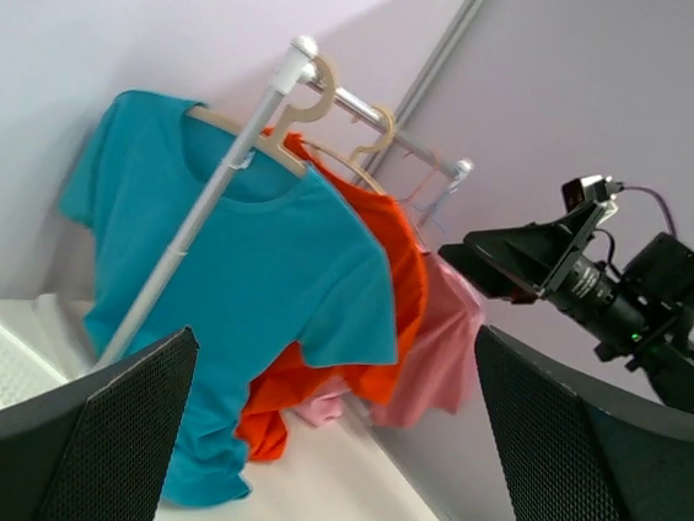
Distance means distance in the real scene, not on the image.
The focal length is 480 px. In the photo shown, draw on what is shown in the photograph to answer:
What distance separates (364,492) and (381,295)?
40.1 cm

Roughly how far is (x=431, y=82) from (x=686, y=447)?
3.495ft

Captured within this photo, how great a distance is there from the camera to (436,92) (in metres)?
1.031

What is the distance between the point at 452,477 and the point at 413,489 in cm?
11.2

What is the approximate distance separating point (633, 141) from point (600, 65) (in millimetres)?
152

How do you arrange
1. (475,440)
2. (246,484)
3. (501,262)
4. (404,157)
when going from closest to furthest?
(501,262)
(246,484)
(475,440)
(404,157)

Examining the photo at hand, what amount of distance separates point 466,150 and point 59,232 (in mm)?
751

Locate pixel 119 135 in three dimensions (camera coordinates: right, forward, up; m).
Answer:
(-0.298, 0.626, 0.163)

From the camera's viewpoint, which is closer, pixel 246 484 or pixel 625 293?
pixel 625 293

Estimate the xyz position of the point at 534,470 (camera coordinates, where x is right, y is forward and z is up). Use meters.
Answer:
(0.041, 0.104, -0.046)

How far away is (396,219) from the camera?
2.227 feet

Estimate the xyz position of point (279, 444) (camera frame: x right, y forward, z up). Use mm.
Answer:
(-106, 742, -289)

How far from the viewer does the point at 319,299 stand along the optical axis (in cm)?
60.8

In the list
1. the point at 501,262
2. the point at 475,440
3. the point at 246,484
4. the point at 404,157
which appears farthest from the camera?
the point at 404,157

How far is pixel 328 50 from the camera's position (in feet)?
2.755

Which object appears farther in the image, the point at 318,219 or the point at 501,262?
the point at 318,219

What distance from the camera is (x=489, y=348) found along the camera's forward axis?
136mm

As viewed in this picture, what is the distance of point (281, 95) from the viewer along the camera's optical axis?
0.543 meters

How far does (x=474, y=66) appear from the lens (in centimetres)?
98.8

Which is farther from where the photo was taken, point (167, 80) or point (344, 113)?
point (344, 113)

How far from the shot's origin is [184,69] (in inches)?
27.28

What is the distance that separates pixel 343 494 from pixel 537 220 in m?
0.594

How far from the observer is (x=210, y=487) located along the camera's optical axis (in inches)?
24.40
